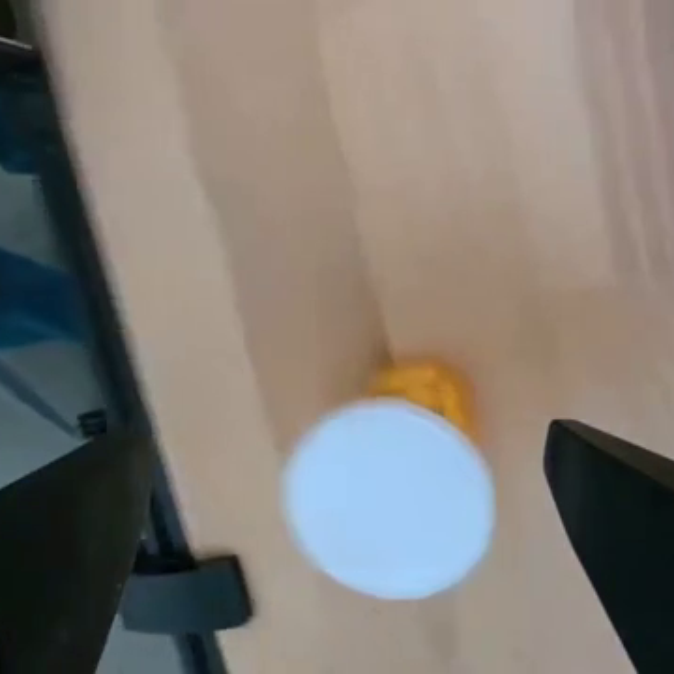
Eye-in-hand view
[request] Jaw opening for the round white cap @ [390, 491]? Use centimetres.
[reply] 4.6 cm
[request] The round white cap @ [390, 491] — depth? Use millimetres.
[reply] 133 mm
